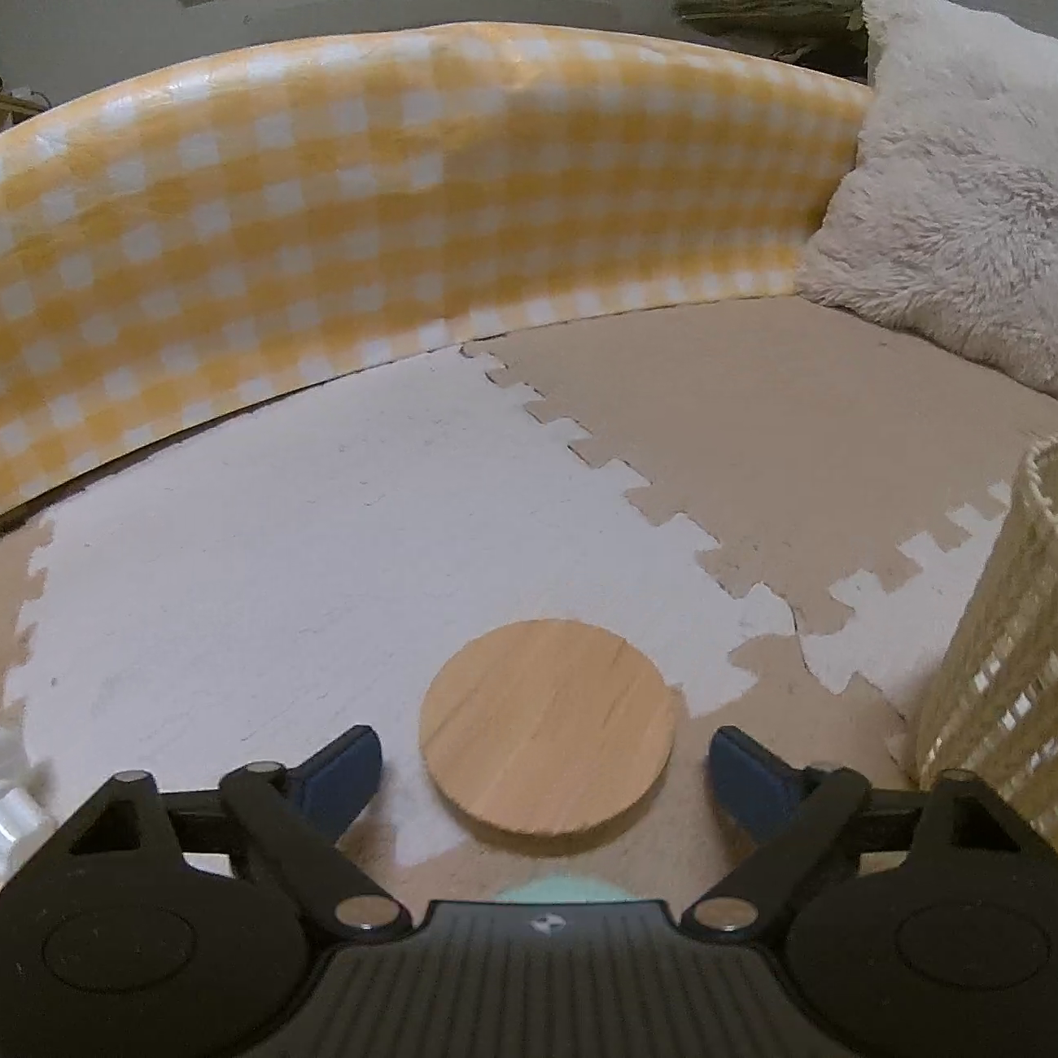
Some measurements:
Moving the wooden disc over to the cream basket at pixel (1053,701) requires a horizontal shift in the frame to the right.
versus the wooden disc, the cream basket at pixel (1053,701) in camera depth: closer
